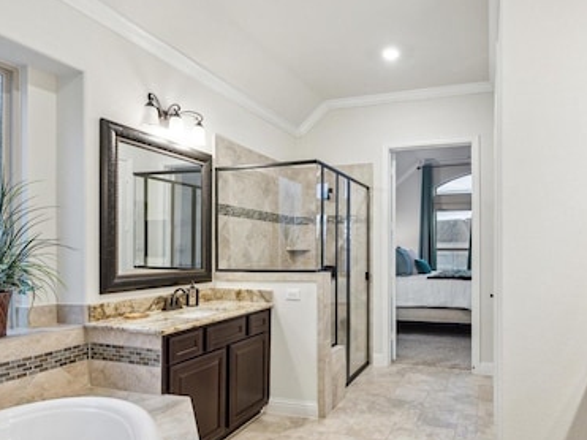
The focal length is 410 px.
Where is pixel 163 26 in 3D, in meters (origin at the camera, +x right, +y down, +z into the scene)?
(-0.78, -1.22, 2.85)

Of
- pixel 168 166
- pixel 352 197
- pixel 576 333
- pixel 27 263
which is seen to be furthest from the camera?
pixel 352 197

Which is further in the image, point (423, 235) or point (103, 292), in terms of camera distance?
point (423, 235)

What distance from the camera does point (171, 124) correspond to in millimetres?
3049

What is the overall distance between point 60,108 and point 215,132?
1.17 metres

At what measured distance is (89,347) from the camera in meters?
2.37

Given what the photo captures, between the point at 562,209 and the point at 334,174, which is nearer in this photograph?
the point at 562,209

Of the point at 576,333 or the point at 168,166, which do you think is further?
the point at 168,166

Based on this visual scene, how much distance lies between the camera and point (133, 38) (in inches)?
109

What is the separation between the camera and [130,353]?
7.39 feet

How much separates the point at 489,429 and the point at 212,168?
9.21 feet

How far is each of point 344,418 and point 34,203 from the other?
7.56 feet

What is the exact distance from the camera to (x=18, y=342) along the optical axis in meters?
2.07

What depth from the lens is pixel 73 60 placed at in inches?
96.3

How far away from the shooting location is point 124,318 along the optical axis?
8.20 ft

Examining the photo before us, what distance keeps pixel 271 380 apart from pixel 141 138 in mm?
1884

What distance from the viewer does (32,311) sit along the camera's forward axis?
7.72ft

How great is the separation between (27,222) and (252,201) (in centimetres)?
169

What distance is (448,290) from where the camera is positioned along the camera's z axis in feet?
15.8

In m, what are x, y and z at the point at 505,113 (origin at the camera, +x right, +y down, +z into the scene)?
(1.09, -0.54, 1.95)

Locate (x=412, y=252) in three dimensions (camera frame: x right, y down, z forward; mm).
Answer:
(2154, 593, 6924)

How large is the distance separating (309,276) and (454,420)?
146cm

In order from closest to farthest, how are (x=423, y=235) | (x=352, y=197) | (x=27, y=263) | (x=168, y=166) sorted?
1. (x=27, y=263)
2. (x=168, y=166)
3. (x=352, y=197)
4. (x=423, y=235)
